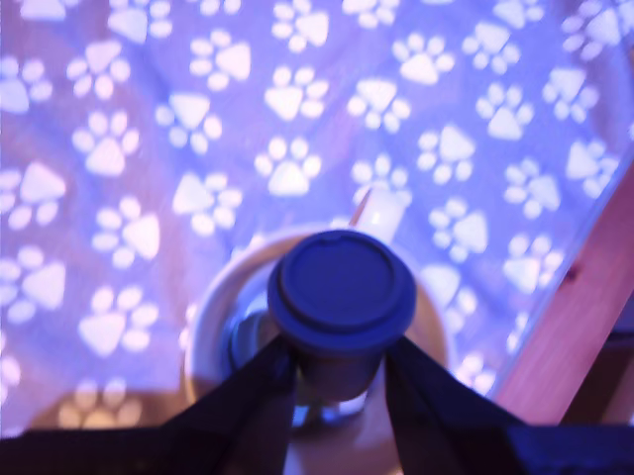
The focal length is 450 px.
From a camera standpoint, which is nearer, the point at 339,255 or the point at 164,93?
the point at 339,255

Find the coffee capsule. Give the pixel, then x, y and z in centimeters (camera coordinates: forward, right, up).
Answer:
[342, 293], at (9.9, 0.5, -1.1)

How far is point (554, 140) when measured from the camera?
24.9cm

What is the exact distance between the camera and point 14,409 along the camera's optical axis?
0.625 ft

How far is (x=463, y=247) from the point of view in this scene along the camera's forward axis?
230 millimetres

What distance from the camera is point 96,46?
0.225m

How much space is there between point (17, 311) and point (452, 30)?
0.264m

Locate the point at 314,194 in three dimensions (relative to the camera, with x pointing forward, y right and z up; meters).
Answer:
(0.226, -0.003, 0.024)

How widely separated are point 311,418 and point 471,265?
0.355 feet

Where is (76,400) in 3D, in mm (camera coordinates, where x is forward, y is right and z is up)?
(194, -105, -69)

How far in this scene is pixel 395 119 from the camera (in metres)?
0.240

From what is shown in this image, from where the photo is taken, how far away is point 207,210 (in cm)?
21.3

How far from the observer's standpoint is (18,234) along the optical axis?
20.5 cm

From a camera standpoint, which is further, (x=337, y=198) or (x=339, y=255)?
(x=337, y=198)

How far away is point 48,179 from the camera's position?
0.211 m

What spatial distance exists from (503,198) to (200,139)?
0.160m

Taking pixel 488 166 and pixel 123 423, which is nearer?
pixel 123 423

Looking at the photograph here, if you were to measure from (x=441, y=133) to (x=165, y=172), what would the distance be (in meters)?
0.144
